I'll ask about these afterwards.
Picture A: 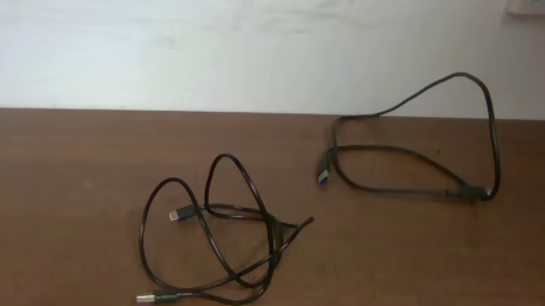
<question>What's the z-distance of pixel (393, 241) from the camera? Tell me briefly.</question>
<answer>Somewhere near 39.9 cm.</answer>
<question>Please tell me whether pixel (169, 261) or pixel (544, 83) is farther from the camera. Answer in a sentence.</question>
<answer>Pixel (544, 83) is farther.</answer>
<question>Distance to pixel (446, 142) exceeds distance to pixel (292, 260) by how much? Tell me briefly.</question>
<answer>21.6 cm.</answer>
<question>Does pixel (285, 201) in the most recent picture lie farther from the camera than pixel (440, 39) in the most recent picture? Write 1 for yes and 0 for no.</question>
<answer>0</answer>
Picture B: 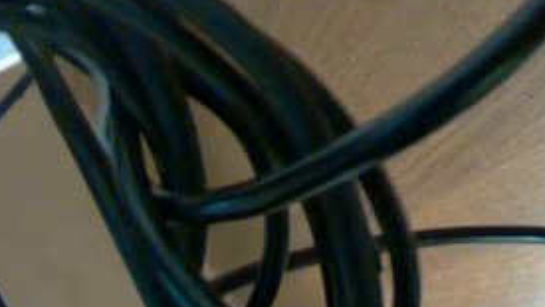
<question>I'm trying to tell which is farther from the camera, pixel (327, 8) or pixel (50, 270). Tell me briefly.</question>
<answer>Pixel (50, 270).</answer>
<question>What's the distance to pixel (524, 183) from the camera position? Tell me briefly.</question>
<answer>About 33.5 cm.</answer>
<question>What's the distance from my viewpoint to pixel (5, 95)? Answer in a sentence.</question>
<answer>It's roughly 86.4 cm from the lens.</answer>
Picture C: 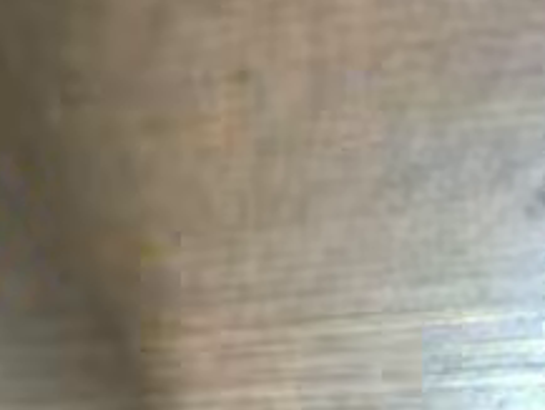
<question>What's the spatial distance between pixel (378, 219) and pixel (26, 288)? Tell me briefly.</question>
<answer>approx 4.7 cm</answer>
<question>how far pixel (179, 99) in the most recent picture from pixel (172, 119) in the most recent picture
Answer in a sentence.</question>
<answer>My estimate is 0.3 cm.</answer>
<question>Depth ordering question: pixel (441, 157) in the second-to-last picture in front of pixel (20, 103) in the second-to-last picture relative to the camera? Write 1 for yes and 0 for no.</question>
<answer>1</answer>
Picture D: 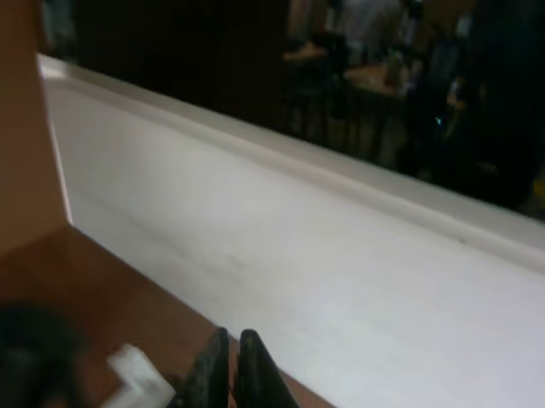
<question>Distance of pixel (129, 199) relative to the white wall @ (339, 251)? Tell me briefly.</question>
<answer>Roughly 44.3 cm.</answer>
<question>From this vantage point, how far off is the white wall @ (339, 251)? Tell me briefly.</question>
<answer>Around 52.3 cm.</answer>
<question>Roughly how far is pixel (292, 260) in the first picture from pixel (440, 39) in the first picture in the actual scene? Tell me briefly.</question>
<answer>Around 38.3 cm.</answer>
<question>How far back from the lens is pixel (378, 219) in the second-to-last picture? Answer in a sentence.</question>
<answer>It's 10.8 cm away.</answer>
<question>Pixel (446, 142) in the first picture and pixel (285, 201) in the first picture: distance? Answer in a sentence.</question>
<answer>It comes to 25.0 cm.</answer>
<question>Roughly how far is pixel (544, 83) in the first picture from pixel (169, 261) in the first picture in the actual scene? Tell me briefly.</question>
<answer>55.4 cm</answer>
